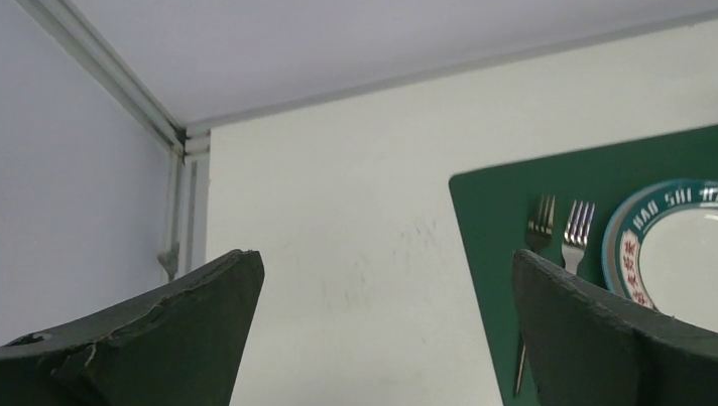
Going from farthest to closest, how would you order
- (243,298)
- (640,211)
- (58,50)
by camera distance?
1. (58,50)
2. (640,211)
3. (243,298)

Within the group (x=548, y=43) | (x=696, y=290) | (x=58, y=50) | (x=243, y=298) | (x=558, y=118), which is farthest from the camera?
(x=548, y=43)

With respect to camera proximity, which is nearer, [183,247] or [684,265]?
[684,265]

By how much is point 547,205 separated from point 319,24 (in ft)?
1.172

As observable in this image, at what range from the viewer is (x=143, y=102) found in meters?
0.590

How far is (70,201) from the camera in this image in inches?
17.81

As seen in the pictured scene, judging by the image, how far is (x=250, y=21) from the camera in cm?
53.2

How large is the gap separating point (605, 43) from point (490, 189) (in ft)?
0.994

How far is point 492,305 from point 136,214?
0.443m

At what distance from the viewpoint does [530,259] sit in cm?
12.5

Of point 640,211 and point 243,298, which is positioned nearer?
point 243,298

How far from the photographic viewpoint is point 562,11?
566 millimetres

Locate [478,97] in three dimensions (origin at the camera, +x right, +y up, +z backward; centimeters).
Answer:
(16.3, 14.2, -59.0)

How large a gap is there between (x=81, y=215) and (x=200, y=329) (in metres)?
0.439

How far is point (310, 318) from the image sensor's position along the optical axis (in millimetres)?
478

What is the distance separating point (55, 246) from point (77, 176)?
0.084 meters

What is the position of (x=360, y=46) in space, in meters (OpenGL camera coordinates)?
(0.000, 0.207, -0.586)

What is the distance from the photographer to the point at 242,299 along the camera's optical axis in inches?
5.19

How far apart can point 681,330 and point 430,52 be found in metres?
0.580

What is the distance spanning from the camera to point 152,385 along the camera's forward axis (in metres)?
0.083

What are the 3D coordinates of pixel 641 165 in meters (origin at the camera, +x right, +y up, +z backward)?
(0.336, 0.043, -0.491)

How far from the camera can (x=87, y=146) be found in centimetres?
49.4

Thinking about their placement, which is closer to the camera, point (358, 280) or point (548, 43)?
point (358, 280)
